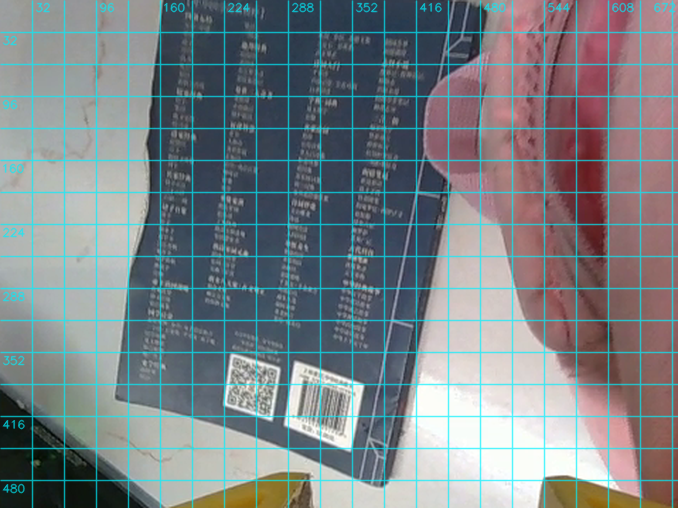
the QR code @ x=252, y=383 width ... 23 millimetres
